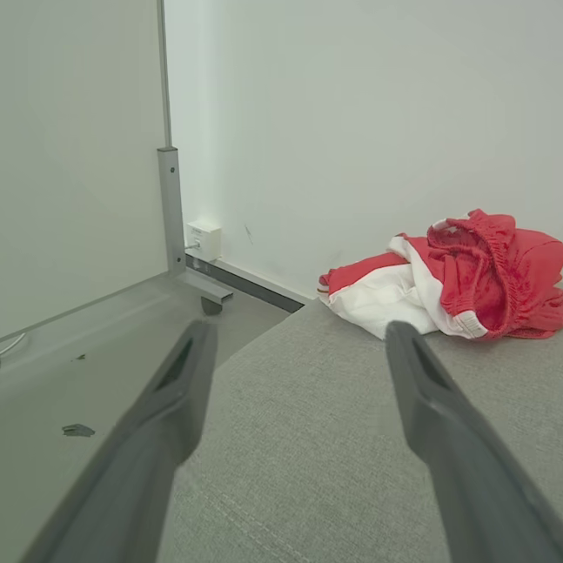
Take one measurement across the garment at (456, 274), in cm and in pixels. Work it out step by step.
Actual size ≈ 21.9 cm
Edges: (325, 274), (559, 274)
Size in pixels = 559 − 325 = 234 px
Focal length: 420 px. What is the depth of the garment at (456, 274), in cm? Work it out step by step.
Distance from the camera = focal length × actual size / size in pixels = 420 × 21.9 / 234 = 39.3 cm
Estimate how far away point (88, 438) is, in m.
0.689
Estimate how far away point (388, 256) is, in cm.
44.1
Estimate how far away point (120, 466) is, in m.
0.068
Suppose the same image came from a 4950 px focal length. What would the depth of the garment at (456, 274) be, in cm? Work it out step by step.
Distance from the camera = focal length × actual size / size in pixels = 4950 × 21.9 / 234 = 463.3 cm
